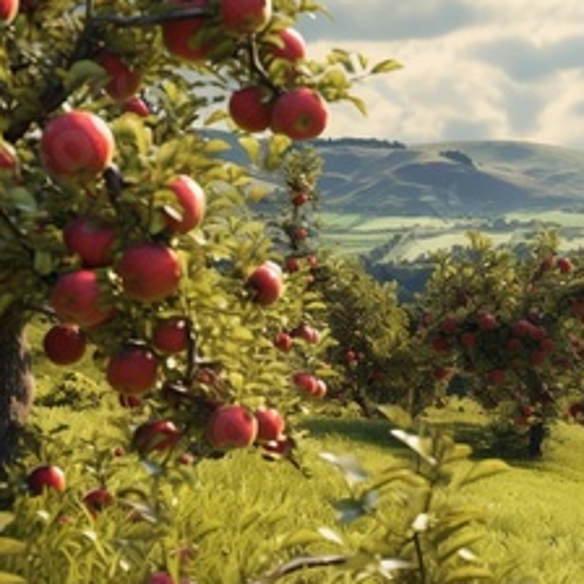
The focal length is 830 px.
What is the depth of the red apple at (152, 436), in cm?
434.8
